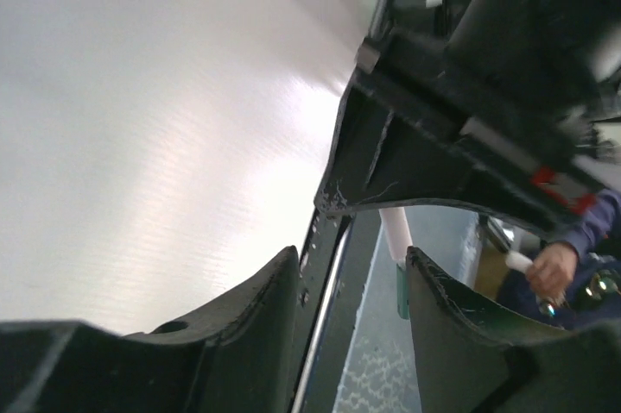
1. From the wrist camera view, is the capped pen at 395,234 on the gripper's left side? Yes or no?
No.
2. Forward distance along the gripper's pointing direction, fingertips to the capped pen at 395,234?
0.029 m.
